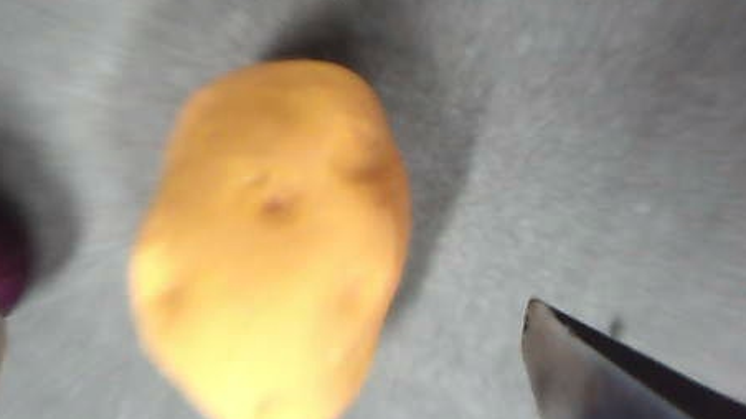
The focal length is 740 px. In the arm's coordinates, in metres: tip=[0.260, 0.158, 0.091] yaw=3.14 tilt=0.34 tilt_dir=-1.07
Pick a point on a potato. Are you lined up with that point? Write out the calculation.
Potato: pixel (266, 266)
Going straight down, the gripper lands at: (282, 292)
Gap right in the image: about -0.003 m
Gap up in the image: about 0.006 m
Image right, in the arm's axes = (cos(yaw), sin(yaw)) = (cos(3.14), sin(3.14)) = (-1.000, 0.002)
Image up, in the arm's axes = (-sin(yaw), cos(yaw)) = (-0.002, -1.000)
Move = gap right * image right + gap up * image up = -0.003 * (-1.000, 0.002) + 0.006 * (-0.002, -1.000) = (0.003, -0.006) m
Target = tip + move = (0.260, 0.158) + (0.003, -0.006) = (0.263, 0.152) m
Distance to move = sqrt(0.003^2 + (-0.006)^2) = 0.007 m
Lined up (within 0.02 m)? 0.007 < 0.02, so yes
